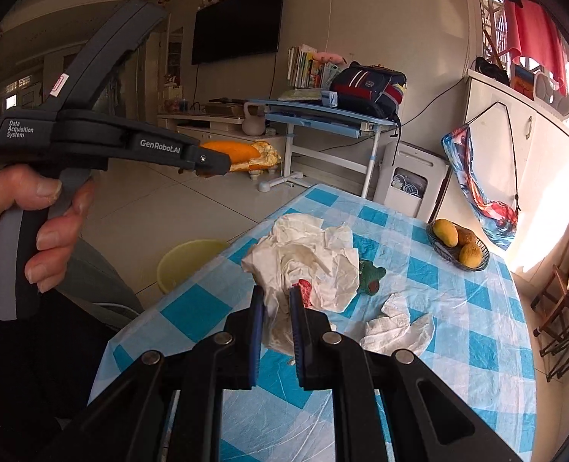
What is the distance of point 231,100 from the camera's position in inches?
64.97

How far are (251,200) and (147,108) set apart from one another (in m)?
3.249

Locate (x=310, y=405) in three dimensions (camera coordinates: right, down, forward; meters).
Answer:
(0.022, 0.140, 0.150)

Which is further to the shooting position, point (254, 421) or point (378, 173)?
point (378, 173)

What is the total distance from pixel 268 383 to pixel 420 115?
1494 mm

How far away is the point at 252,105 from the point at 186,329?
1.553m

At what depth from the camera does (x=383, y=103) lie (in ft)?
2.882

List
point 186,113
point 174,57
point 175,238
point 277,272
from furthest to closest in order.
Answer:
1. point 174,57
2. point 186,113
3. point 175,238
4. point 277,272

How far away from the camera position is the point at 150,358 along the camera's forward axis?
0.057 m

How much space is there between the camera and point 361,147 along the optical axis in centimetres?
140.0

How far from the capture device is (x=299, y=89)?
4.213 ft

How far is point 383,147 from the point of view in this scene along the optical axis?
1.204 metres

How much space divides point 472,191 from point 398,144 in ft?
1.517

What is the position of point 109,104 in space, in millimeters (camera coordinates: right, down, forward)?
(-3530, -2621, 3244)

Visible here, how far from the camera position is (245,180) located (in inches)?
63.97

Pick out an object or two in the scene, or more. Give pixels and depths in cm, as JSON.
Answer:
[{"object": "crumpled white wrapper", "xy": [304, 263], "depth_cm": 13.0}, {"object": "peel", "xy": [243, 154], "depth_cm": 20.7}]

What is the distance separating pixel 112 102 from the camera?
324.8cm

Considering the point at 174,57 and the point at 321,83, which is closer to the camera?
the point at 321,83
